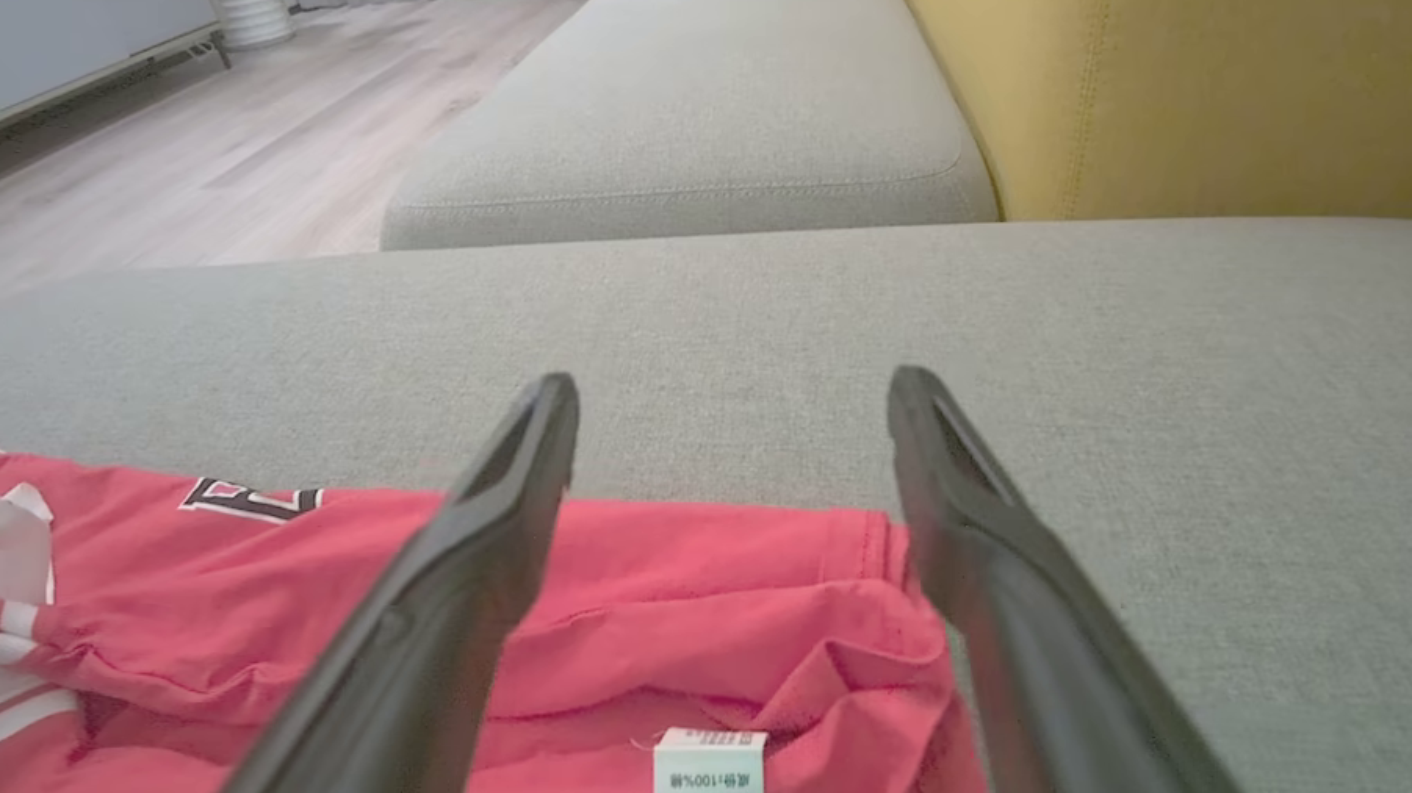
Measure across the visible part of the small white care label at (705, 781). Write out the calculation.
Real size ≈ 2.5 cm
Opposite edges: (655, 781), (763, 781)
Size in the image = 763 - 655 = 108 px
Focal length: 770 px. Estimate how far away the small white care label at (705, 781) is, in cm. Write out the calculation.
Distance from the camera = focal length * real size / size in the image = 770 * 2.5 / 108 = 17.8 cm
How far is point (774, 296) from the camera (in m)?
0.400
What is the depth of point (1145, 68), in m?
0.506
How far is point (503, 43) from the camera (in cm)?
272.9
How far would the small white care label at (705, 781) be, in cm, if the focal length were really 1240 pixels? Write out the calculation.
Distance from the camera = focal length * real size / size in the image = 1240 * 2.5 / 108 = 28.7 cm
